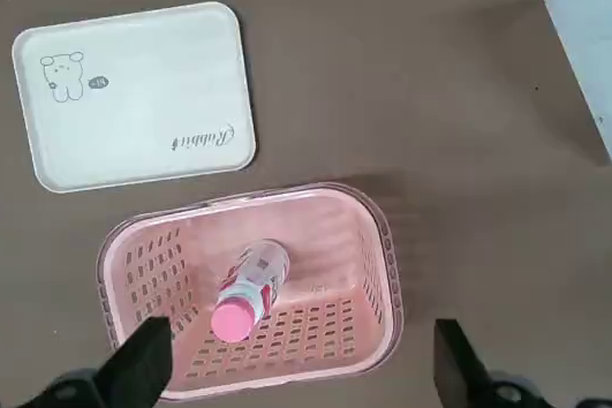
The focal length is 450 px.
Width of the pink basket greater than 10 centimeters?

Yep

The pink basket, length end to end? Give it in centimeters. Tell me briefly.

It measures roughly 29.6 centimeters.

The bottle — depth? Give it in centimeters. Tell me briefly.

45.2 centimeters.

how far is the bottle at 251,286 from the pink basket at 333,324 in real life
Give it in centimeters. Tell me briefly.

I get 14.2 centimeters.

